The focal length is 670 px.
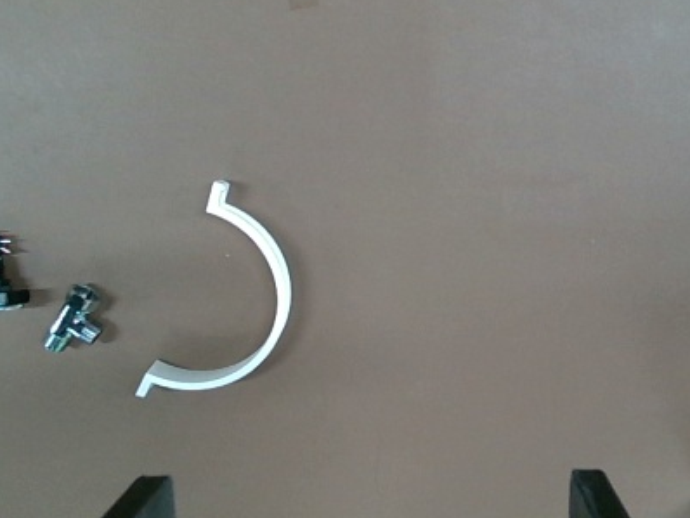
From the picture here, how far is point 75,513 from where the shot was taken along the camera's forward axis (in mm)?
630

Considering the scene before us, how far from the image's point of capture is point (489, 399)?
1.903 ft

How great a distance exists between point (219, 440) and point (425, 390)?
185 millimetres

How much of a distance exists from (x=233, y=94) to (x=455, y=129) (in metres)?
0.180

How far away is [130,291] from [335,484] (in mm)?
243

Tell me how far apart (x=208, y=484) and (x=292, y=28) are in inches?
15.65

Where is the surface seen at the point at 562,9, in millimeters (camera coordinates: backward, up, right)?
(-510, 198, 172)

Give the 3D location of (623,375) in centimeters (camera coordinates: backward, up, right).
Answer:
(-56.7, -10.2, 24.3)

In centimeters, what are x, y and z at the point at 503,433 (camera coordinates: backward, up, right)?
(-58.6, -15.4, 14.0)

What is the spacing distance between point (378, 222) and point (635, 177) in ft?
0.709

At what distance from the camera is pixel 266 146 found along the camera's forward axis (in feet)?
1.806

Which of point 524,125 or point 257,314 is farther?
point 257,314

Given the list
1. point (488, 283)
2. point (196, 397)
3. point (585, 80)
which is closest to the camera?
point (585, 80)

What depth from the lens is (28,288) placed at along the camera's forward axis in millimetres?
590

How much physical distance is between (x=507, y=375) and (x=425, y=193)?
17.4 cm

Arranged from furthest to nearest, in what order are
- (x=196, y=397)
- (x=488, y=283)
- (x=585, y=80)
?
(x=196, y=397) > (x=488, y=283) > (x=585, y=80)

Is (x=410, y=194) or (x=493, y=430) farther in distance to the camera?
(x=493, y=430)

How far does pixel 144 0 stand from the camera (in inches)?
21.05

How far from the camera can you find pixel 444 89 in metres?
0.530

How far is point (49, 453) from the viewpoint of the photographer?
62.0cm

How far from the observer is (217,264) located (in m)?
0.574

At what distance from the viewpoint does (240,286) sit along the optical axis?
57.6cm

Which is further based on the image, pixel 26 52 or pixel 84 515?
pixel 84 515
